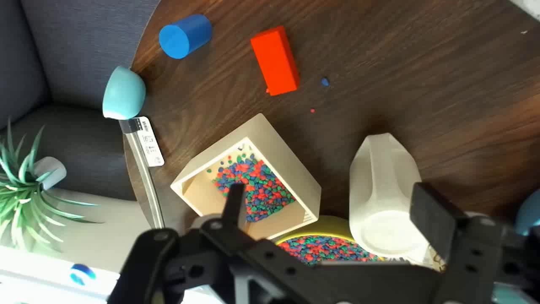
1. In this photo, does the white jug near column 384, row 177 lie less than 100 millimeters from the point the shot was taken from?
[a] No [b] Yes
a
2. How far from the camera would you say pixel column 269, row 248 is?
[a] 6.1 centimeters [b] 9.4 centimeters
b
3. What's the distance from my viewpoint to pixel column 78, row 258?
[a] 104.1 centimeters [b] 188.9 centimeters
a
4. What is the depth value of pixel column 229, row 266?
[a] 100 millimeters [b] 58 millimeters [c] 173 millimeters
a
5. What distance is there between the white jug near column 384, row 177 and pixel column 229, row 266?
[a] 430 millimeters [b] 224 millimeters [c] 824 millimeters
b
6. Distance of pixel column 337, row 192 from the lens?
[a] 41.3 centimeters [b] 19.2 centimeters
a
